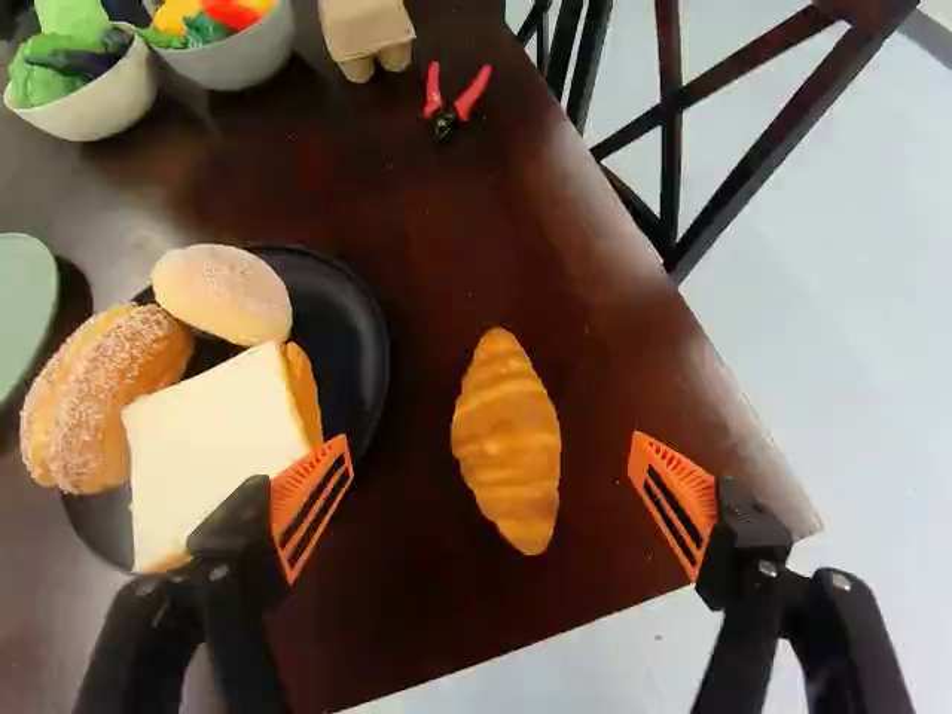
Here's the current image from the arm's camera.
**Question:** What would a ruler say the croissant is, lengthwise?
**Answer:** around 133mm

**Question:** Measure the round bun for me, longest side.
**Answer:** around 101mm

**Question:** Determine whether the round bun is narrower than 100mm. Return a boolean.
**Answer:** true

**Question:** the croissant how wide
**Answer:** around 67mm

